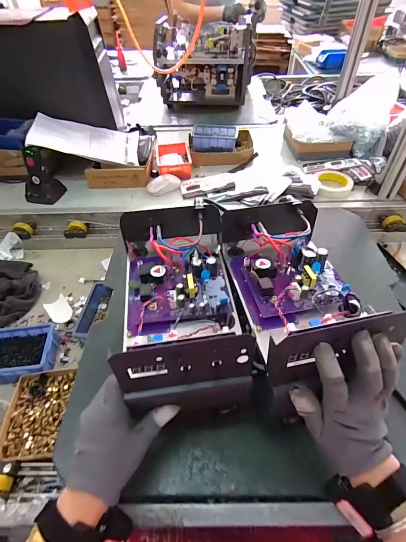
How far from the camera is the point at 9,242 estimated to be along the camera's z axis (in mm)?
776

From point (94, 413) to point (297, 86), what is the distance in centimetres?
169.4

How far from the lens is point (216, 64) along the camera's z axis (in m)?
1.167

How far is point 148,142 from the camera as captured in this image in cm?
92.4

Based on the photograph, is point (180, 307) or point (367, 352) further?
point (180, 307)

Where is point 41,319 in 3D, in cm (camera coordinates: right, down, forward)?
(-36.4, 11.0, 67.4)

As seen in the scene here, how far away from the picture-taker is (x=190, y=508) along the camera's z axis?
14.48 inches

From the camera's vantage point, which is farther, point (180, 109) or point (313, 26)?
point (313, 26)

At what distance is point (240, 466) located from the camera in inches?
15.52

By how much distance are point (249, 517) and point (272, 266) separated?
12.20 inches

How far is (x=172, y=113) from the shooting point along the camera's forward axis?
1.267m

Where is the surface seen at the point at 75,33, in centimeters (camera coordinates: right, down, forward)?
(-33.7, -62.9, 79.1)

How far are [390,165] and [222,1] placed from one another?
4.111 ft

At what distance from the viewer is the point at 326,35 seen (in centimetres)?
189.5

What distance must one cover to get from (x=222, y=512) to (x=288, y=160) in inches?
35.10

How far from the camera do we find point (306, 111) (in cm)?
94.7

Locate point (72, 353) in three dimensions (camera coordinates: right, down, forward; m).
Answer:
(-0.269, 0.169, 0.614)

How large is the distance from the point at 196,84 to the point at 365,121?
27.87 inches

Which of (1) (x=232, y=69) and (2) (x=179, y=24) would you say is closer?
(1) (x=232, y=69)

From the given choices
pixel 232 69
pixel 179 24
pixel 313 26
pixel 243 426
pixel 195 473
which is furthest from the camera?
pixel 313 26

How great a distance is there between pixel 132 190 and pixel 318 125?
24.66 inches

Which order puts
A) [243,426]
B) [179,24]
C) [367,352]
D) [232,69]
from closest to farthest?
[367,352] → [243,426] → [232,69] → [179,24]

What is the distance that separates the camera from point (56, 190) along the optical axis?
33.08 inches
